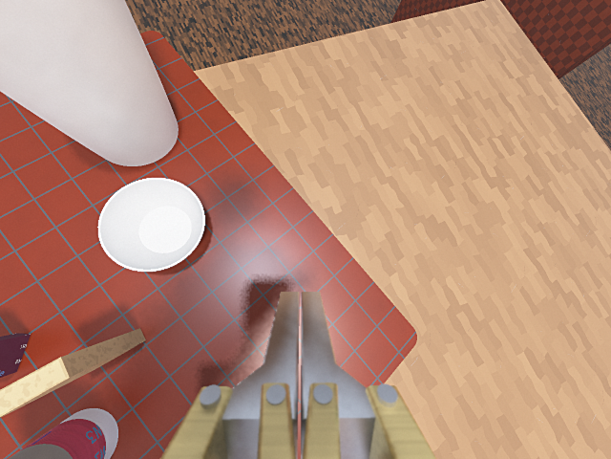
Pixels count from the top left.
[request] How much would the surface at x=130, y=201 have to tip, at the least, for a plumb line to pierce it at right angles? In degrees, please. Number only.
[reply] 57
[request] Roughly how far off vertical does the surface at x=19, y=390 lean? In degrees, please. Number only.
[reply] 90
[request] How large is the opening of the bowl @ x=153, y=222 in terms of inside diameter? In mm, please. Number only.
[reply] 77
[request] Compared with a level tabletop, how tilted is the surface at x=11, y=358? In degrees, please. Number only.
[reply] 90
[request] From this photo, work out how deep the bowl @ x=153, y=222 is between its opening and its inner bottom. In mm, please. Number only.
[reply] 24
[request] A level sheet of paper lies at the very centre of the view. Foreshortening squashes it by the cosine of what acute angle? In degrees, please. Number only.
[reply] 16
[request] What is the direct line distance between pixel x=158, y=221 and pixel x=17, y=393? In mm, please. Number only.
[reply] 134
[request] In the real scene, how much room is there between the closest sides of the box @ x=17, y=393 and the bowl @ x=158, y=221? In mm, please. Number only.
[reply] 47
